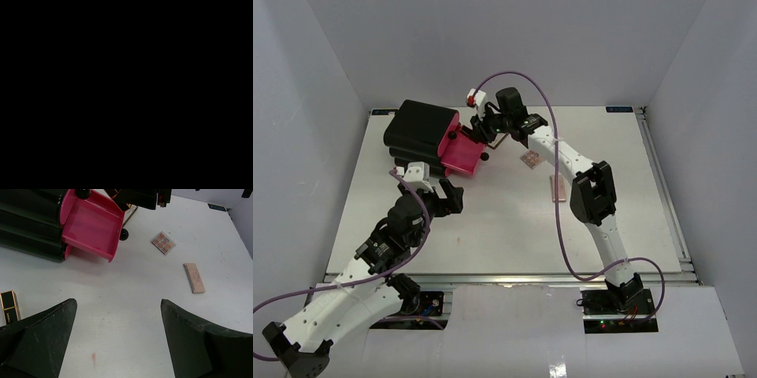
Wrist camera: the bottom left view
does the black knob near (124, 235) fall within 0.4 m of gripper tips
yes
